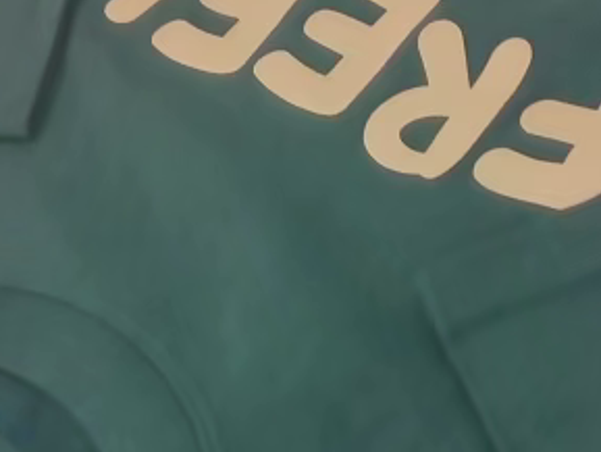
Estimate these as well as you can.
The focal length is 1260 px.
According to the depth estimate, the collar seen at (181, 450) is 30 cm from the camera.
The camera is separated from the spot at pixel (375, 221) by 33 cm.
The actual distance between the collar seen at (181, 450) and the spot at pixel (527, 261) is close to 10 cm.
